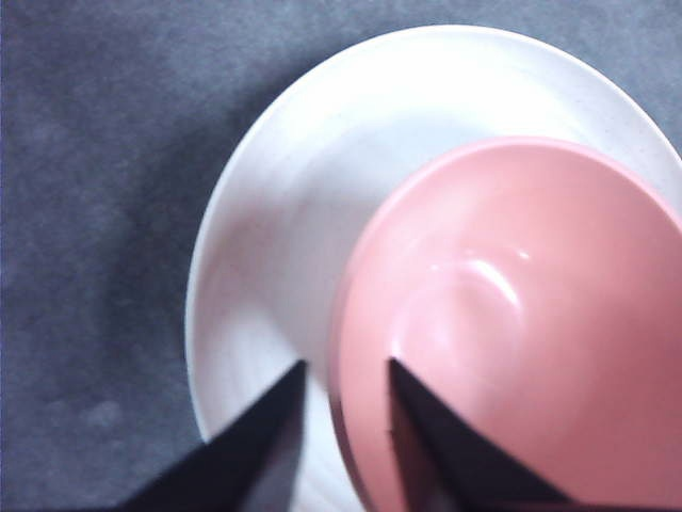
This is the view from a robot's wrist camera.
[INFO] the bowl @ (515, 272) left/right of gripper: right
[INFO] in-plane offset from the gripper axis to the white plate @ (410, 95) (mm; count right and down as positive): (22, -64)
[INFO] the bowl @ (515, 272) distance from lens (mm): 181
